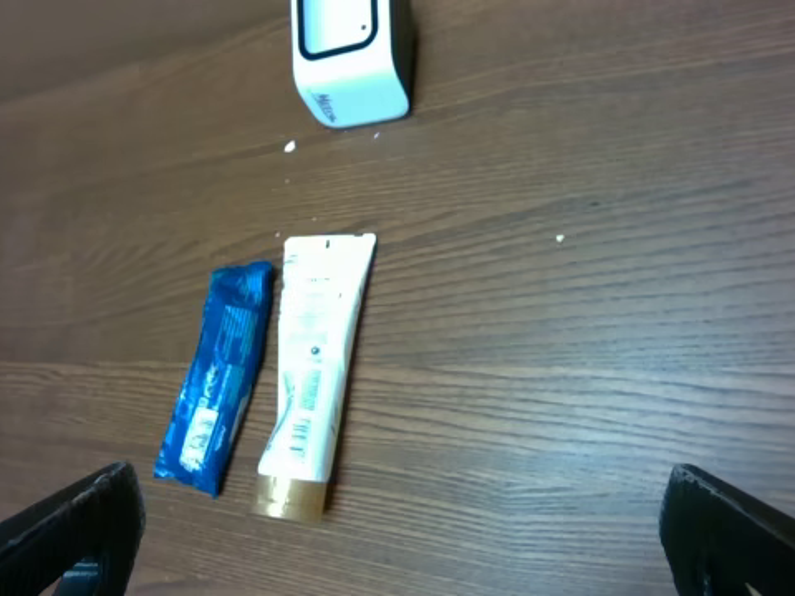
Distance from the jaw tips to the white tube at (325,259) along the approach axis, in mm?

About 327 millimetres.

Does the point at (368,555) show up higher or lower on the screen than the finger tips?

Lower.

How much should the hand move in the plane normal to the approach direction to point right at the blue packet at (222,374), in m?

Left: 0.136 metres, down: 0.154 metres.

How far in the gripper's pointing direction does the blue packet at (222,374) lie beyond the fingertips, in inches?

About 10.8 inches.

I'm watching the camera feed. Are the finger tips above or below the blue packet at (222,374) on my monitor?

Below.

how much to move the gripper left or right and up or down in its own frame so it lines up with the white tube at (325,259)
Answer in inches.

Left: 2.4 inches, down: 3.1 inches.

